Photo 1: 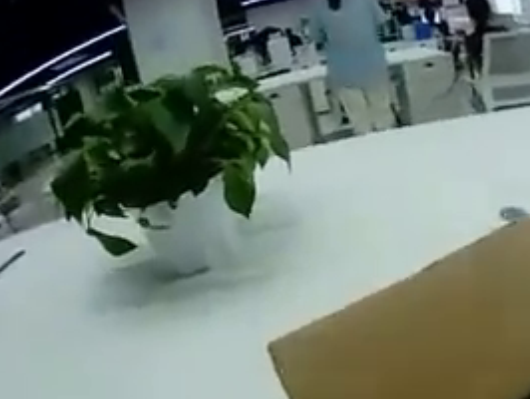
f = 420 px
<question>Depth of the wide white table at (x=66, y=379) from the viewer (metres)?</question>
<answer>0.475 m</answer>
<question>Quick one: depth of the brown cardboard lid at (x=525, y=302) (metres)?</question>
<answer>0.082 m</answer>
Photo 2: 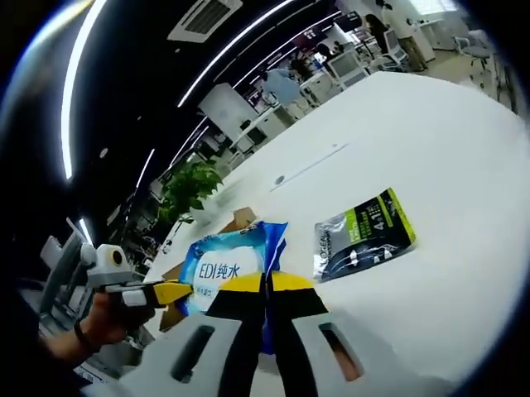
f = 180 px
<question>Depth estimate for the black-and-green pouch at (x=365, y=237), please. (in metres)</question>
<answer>0.227 m</answer>
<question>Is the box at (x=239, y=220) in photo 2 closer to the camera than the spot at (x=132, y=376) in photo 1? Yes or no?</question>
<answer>yes</answer>
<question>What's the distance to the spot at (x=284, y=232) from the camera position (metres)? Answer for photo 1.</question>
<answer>0.667 m</answer>
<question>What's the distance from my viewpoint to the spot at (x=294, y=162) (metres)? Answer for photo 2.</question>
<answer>0.604 m</answer>
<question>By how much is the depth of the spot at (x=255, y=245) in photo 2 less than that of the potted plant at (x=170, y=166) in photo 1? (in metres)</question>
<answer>0.371 m</answer>
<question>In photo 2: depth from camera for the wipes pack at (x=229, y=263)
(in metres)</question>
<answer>0.165 m</answer>
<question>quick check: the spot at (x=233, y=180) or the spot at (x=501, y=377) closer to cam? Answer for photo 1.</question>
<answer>the spot at (x=501, y=377)</answer>
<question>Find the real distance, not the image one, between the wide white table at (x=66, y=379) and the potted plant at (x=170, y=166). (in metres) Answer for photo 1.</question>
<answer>0.312 m</answer>
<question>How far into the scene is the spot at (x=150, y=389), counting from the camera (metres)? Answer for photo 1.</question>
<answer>0.415 m</answer>
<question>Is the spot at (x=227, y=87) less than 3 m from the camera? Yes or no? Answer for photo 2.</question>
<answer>no</answer>
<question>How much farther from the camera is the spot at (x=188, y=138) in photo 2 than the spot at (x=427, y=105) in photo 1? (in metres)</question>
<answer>2.518 m</answer>
